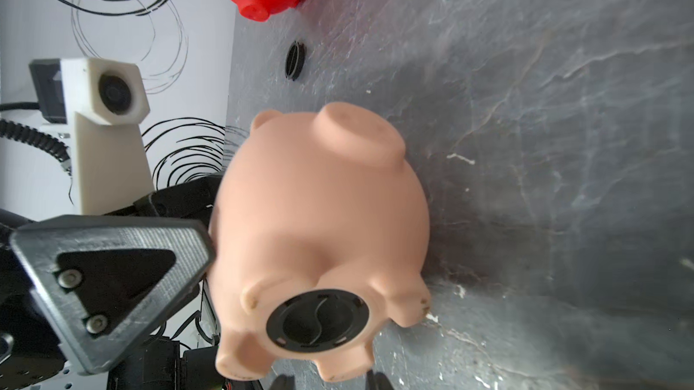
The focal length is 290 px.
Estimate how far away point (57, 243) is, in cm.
11.4
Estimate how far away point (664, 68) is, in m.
0.08
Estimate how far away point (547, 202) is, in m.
0.10
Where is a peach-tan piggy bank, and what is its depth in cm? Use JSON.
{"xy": [319, 228], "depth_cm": 9.9}
